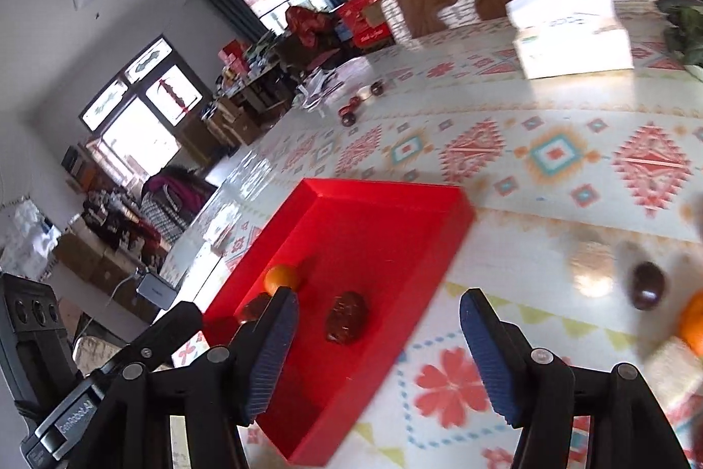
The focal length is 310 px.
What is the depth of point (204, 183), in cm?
131.8
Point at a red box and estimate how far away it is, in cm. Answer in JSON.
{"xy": [386, 241], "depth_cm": 28.1}
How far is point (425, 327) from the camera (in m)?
0.208
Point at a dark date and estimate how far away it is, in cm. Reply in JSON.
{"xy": [346, 320], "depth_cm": 21.7}
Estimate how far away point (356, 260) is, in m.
0.287
